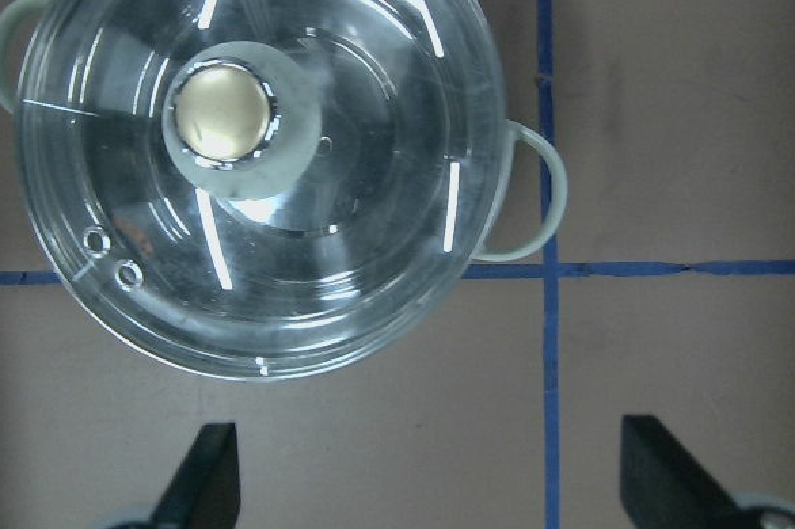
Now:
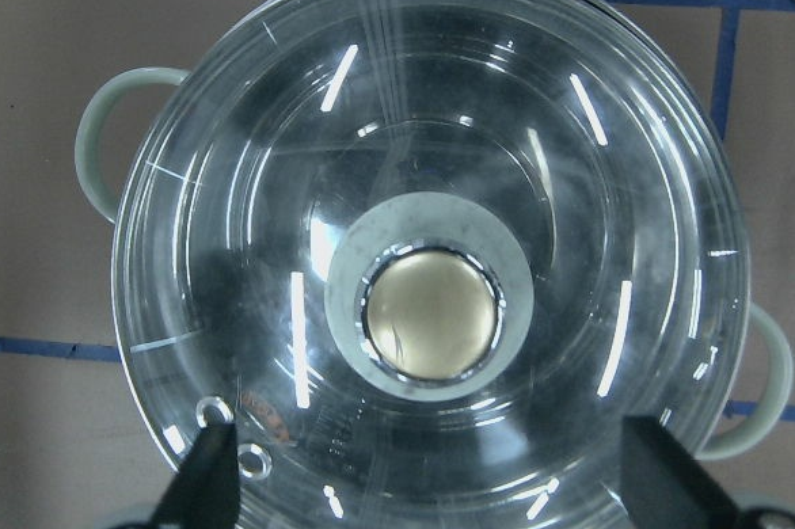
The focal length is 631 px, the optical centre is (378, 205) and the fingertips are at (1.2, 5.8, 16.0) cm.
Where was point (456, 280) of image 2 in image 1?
[240, 84]
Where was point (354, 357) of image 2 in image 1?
[175, 153]
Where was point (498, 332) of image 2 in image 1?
[274, 126]
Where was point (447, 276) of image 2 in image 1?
[233, 81]
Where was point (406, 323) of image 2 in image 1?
[203, 116]
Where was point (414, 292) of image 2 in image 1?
[208, 93]
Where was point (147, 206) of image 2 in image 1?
[41, 86]
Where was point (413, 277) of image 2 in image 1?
[209, 82]
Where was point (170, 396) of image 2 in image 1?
[63, 232]
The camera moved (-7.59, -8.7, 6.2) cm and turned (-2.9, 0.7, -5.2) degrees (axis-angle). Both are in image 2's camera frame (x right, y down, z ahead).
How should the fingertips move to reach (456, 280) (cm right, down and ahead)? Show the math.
In image 1: (240, 84)
Lens distortion: small
Corrected for the turn = (240, 84) rotated by (2.9, -0.7, 5.2) degrees = (243, 38)
Disparity in y = 38 - 280 = -242 px
Pixels from centre = 38 - 205 = -167 px
Depth = (focal length · move down - pixels from centre · move ahead) / disparity = (631 · (-8.7) - (-167) · 6.2) / (-242) = (-5489.7 - (-1035.4)) / (-242) = -4454.3 / (-242) = 18.4 cm
Right of the camera = (x - centre x) · depth / focal length = (456 - 378) · 18.4 / 631 = 2.3 cm
Down from the camera = (y - centre y) · depth / focal length = (280 - 205) · 18.4 / 631 = 2.2 cm
Offset = (right, down, depth) - fingertips = (2.3, 2.2, 18.4) - (1.2, 5.8, 16.0) = (1.1, -3.6, 2.4) cm
Would closing now pinch that exact spot? no
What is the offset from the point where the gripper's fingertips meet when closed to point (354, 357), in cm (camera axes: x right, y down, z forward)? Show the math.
In image 1: (175, 153)
Lens distortion: small
Corrected for the turn = (175, 153) rotated by (2.9, -0.7, 5.2) degrees = (172, 102)
Disparity in y = 102 - 357 = -255 px
Pixels from centre = 102 - 205 = -103 px
Depth = (focal length · move down - pixels from centre · move ahead) / disparity = (631 · (-8.7) - (-103) · 6.2) / (-255) = (-5489.7 - (-638.6)) / (-255) = -4851.1 / (-255) = 19.0 cm
Right of the camera = (x - centre x) · depth / focal length = (354 - 378) · 19.0 / 631 = -0.7 cm
Down from the camera = (y - centre y) · depth / focal length = (357 - 205) · 19.0 / 631 = 4.6 cm
Offset = (right, down, depth) - fingertips = (-0.7, 4.6, 19.0) - (1.2, 5.8, 16.0) = (-1.9, -1.2, 3.0) cm
Would closing now pinch that exact spot? no
